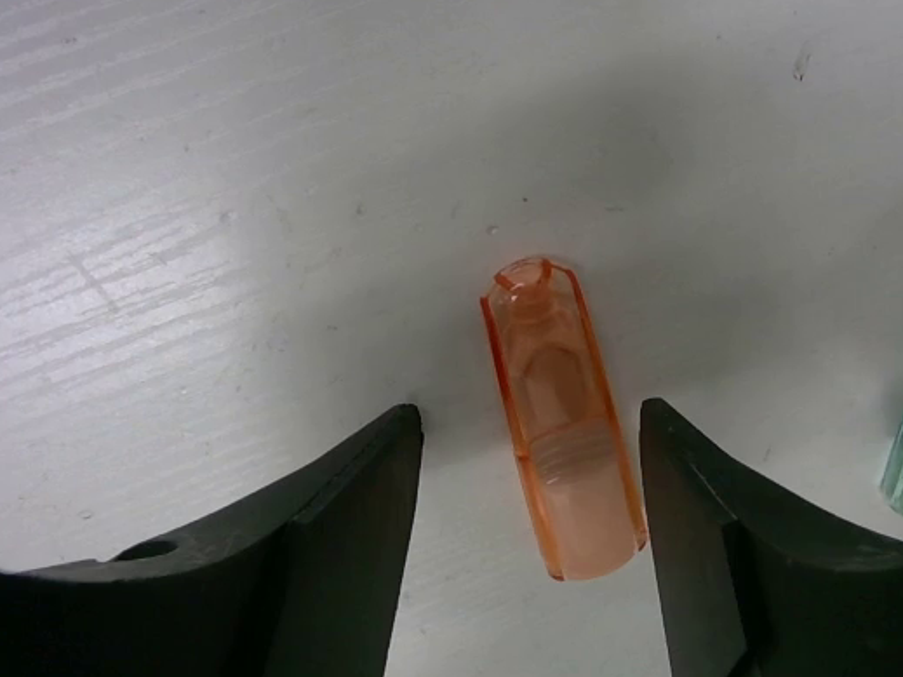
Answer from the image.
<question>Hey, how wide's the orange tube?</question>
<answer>1 inch</answer>
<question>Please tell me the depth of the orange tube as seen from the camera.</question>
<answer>6 inches</answer>
